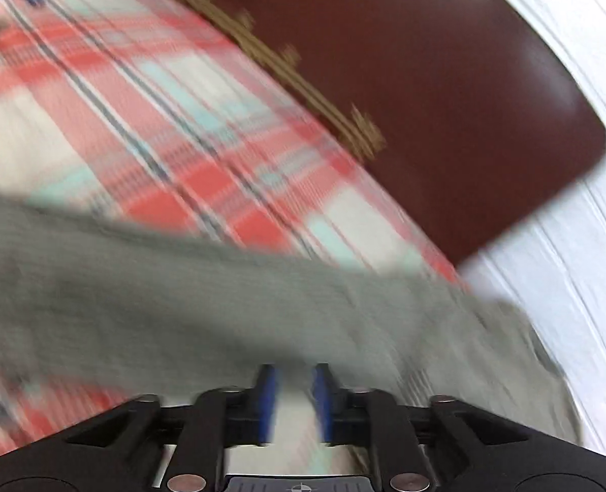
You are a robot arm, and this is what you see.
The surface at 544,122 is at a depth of 0.29 m.
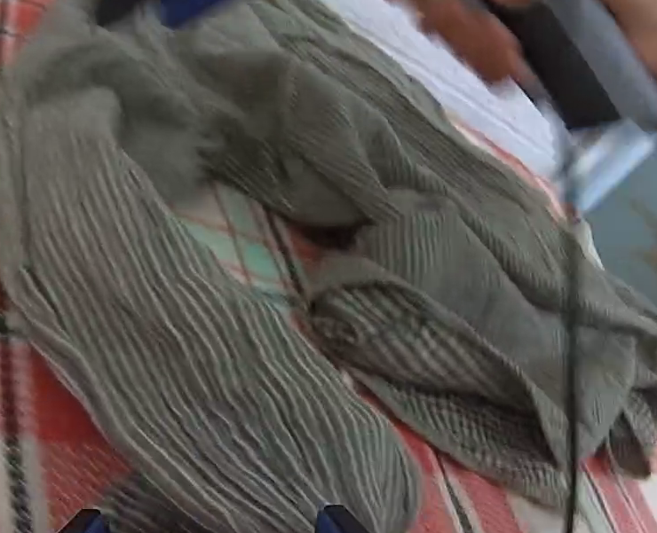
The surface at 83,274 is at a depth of 0.17 m.
